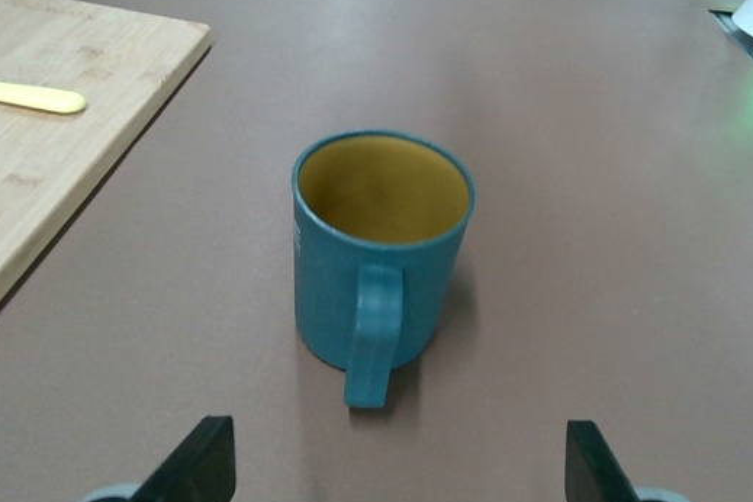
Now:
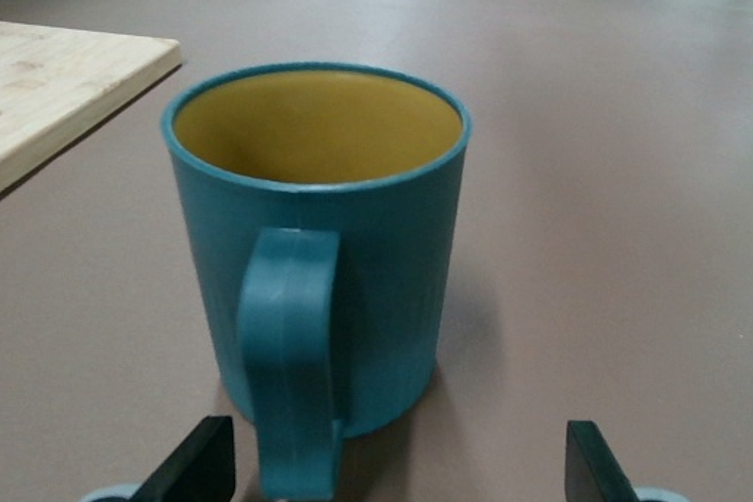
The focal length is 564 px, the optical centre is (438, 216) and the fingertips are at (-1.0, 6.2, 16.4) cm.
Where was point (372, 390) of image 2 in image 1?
[403, 344]
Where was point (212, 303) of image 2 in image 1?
[311, 296]
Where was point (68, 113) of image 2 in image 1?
[141, 106]
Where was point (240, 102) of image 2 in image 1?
[332, 160]
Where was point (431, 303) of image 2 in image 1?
[440, 296]
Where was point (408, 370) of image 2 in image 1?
[423, 331]
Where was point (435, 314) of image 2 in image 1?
[441, 300]
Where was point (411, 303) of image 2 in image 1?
[432, 296]
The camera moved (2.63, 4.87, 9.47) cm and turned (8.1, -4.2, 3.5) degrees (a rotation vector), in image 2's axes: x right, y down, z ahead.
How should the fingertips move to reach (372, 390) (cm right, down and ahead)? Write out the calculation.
Match in image 1: (403, 344)
Lens distortion: small
Corrected for the turn = (403, 344) rotated by (-8.1, 4.2, -3.5) degrees = (455, 432)
Parallax in x = 455 - 372 = 83 px
Pixels from centre = 455 - 438 = 17 px
Depth = (focal length × move right - pixels from centre × move ahead) / parallax = (564 × 2.63 - 17 × 9.47) / 83 = (1483.32 - 160.99) / 83 = 1322.33 / 83 = 15.9 cm
Right of the camera = (x - centre x) × depth / focal length = (372 - 438) × 15.9 / 564 = -1.9 cm
Down from the camera = (y - centre y) × depth / focal length = (390 - 216) × 15.9 / 564 = 4.9 cm
From the fingertips = (right, down, depth) - fingertips = (-1.9, 4.9, 15.9) - (-1.0, 6.2, 16.4) = (-0.9, -1.3, -0.5) cm
Would closing now pinch that exact spot? maybe
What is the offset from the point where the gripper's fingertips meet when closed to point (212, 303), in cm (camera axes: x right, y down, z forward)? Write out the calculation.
Match in image 1: (311, 296)
Lens distortion: small
Corrected for the turn = (311, 296) rotated by (-8.1, 4.2, -3.5) degrees = (358, 384)
Parallax in x = 358 - 212 = 146 px
Pixels from centre = 358 - 438 = -80 px
Depth = (focal length × move right - pixels from centre × move ahead) / parallax = (564 × 2.63 - (-80) × 9.47) / 146 = (1483.32 - (-757.6)) / 146 = 2240.92 / 146 = 15.3 cm
Right of the camera = (x - centre x) × depth / focal length = (212 - 438) × 15.3 / 564 = -6.1 cm
Down from the camera = (y - centre y) × depth / focal length = (303 - 216) × 15.3 / 564 = 2.4 cm
From the fingertips = (right, down, depth) - fingertips = (-6.1, 2.4, 15.3) - (-1.0, 6.2, 16.4) = (-5.1, -3.8, -1.1) cm
Would closing now pinch that exact spot? no
